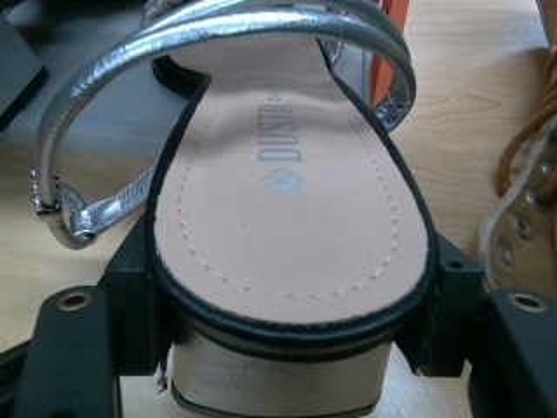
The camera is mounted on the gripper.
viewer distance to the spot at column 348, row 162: 7.3 cm.
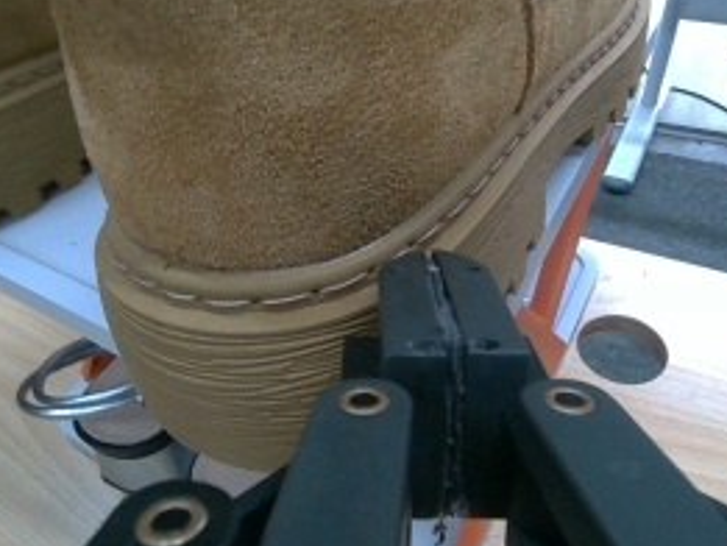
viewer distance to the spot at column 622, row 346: 35.0 cm.
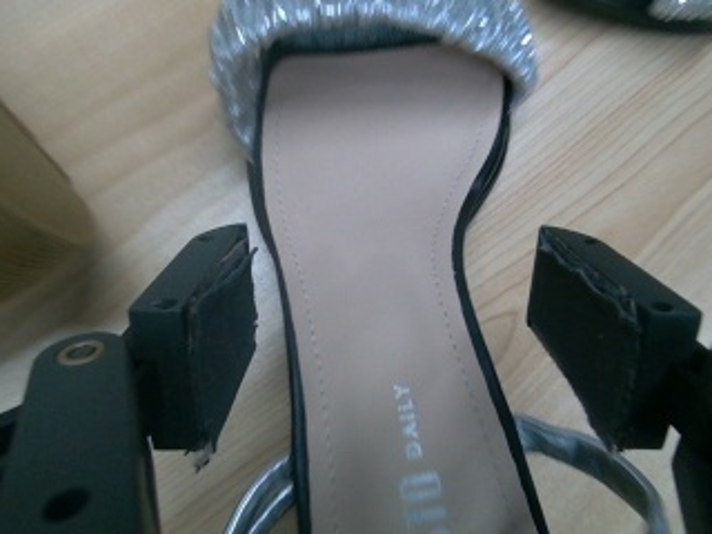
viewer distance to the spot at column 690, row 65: 18.5 cm.
